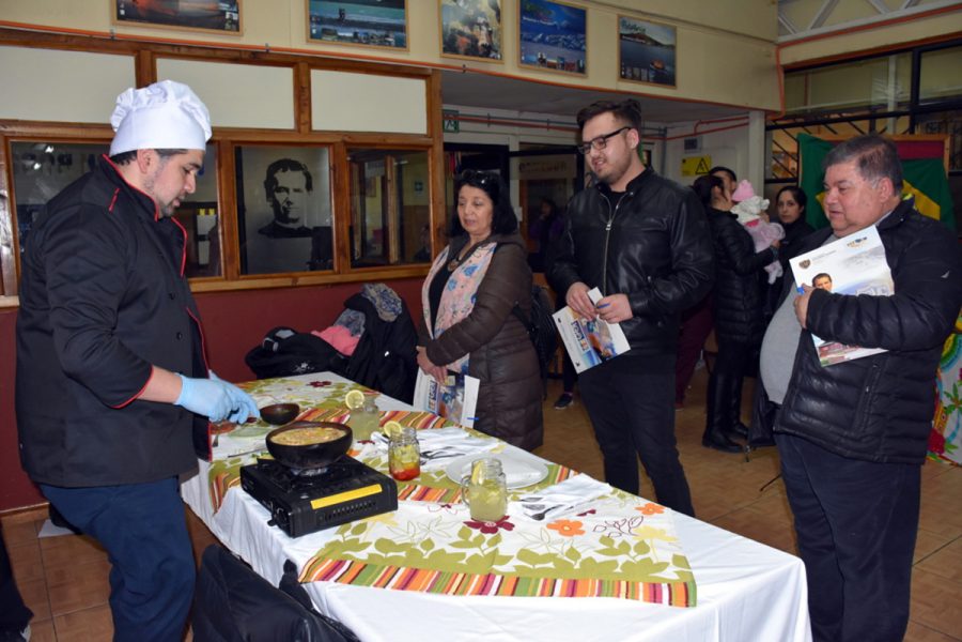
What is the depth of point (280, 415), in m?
2.176
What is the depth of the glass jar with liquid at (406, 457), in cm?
168.8
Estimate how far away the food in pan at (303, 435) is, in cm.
166.4
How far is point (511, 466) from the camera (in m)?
1.690
